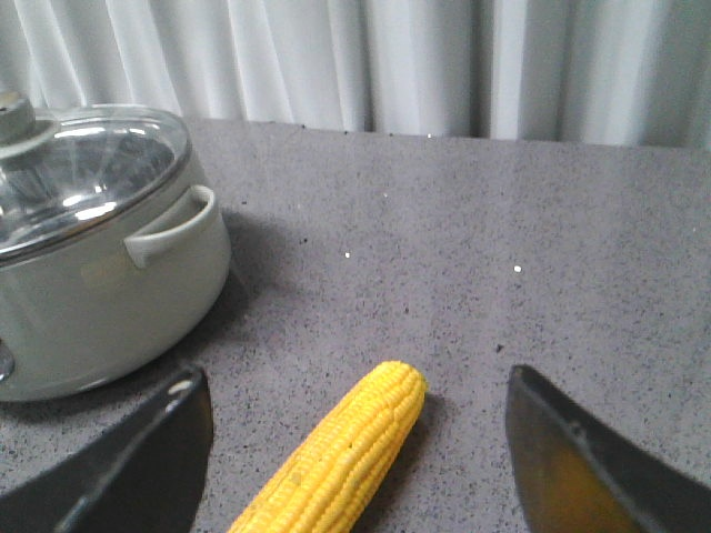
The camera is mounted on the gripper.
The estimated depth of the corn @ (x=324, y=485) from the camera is 278 mm.
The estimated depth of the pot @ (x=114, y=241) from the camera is 348 mm.
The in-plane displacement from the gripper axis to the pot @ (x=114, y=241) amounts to 153 mm left and 43 mm down.
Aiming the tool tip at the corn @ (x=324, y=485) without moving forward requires 17 mm left and 137 mm down.
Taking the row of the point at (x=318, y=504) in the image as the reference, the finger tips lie above it.
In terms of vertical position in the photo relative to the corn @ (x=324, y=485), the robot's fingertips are further up.
